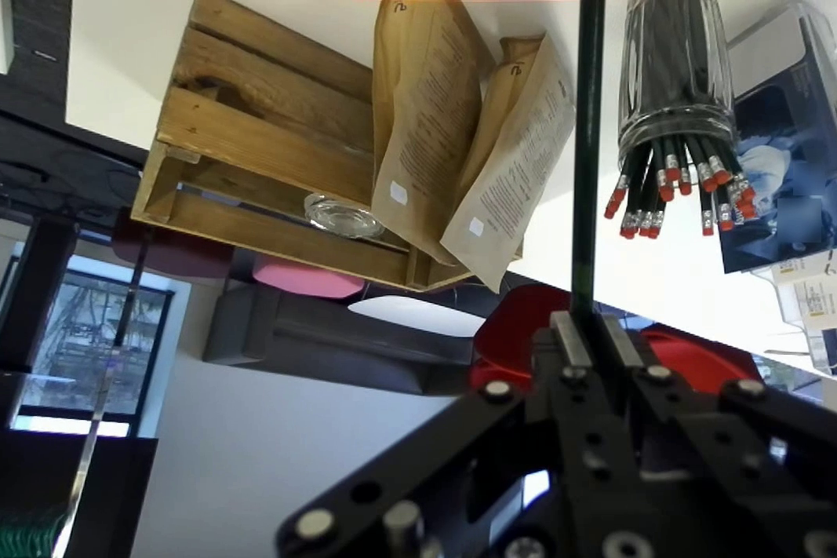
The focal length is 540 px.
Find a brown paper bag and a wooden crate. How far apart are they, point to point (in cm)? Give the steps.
Brown paper bag: pixel (490, 220), depth ≈ 47.4 cm
Wooden crate: pixel (263, 142), depth ≈ 44.4 cm
Difference across the image ≈ 19.8 cm
Depth difference = 47.4 − 44.4 = 3.0 cm
Distance = √(difference across the image² + depth difference²) = √(19.8² + 3.0²) = 20.0 cm
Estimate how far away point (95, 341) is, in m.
3.751
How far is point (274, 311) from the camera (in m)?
3.600
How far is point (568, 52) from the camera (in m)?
0.480
